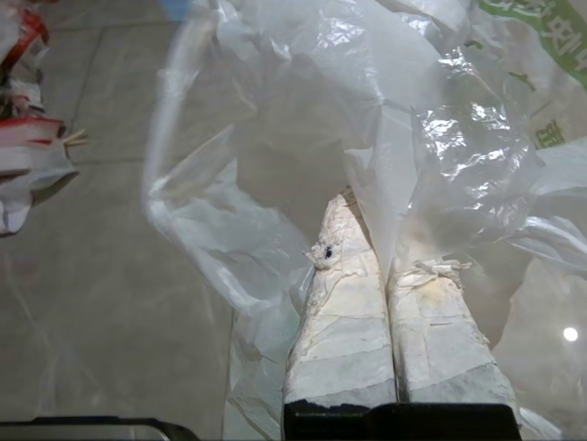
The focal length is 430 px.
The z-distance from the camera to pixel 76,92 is 1.062 metres.
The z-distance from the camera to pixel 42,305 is 0.832 metres.
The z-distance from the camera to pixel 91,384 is 0.751 metres.
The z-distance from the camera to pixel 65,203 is 0.923 metres.
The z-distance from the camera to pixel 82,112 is 1.031 metres.
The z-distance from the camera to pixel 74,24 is 1.176 metres.
